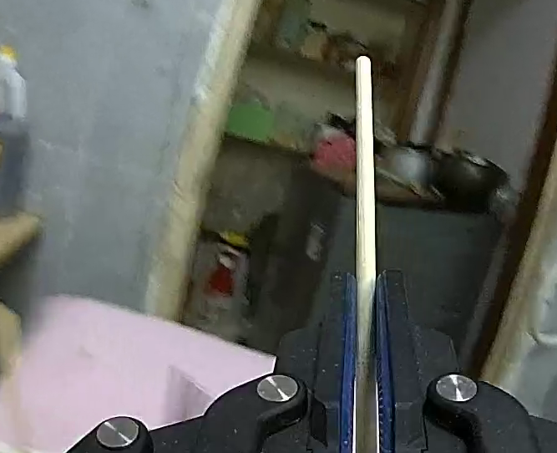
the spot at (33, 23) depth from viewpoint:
72.9 centimeters
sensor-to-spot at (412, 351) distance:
9.5 centimeters
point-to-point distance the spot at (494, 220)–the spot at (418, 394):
139.3 centimeters
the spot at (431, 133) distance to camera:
200.6 centimeters
